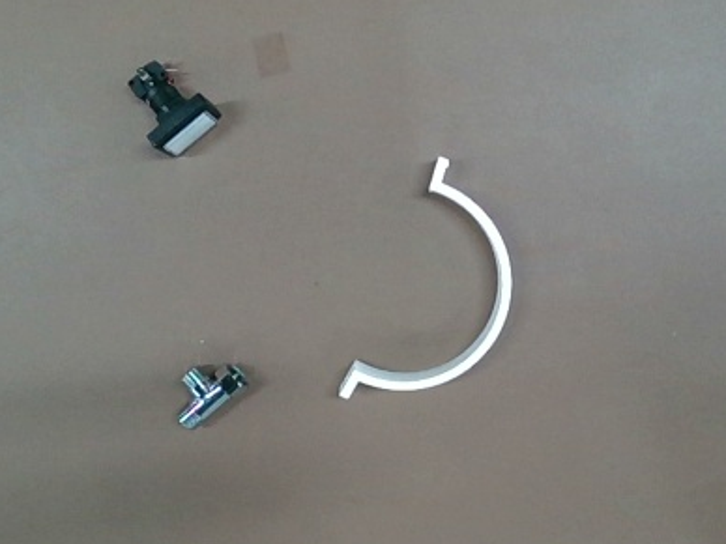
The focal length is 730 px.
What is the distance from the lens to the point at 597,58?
54.0 centimetres

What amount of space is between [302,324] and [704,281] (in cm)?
31.2

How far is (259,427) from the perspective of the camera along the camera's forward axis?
1.867 feet

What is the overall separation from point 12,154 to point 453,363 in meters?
0.371

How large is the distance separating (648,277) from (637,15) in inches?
7.70

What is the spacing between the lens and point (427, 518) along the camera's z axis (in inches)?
22.46

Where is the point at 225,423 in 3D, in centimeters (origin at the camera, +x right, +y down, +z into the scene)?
(-10.8, 12.0, 57.0)

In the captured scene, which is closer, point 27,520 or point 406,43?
point 406,43

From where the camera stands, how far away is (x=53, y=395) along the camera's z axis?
0.573m

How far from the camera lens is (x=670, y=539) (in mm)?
565

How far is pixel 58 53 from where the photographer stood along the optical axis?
55.4cm

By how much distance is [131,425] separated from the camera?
0.573 m

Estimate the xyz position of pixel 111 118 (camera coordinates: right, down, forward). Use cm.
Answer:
(-18.9, -11.5, 55.6)

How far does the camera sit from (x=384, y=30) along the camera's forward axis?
544 millimetres

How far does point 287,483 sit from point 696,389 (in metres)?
0.332

